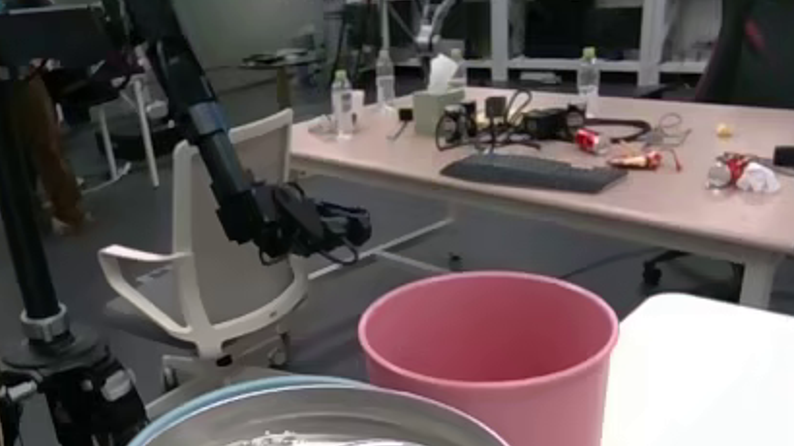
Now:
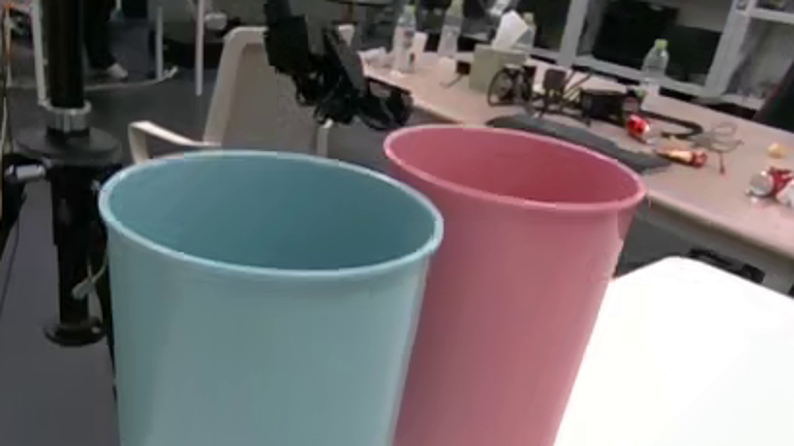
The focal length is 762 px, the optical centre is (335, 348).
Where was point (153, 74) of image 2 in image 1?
[108, 174]
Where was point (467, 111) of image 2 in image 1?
[419, 160]
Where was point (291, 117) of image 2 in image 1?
hidden
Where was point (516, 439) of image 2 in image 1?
out of view
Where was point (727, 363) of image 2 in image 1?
[733, 410]
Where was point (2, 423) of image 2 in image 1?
out of view
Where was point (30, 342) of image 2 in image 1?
out of view
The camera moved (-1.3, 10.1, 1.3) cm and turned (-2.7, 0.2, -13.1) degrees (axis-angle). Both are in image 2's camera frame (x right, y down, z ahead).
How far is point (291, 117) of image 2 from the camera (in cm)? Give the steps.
Match in image 1: hidden, so can't triangulate
Depth: about 194.7 cm
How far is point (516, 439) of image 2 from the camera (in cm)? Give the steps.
Match in image 1: out of view, so can't triangulate
Depth: about 50.2 cm
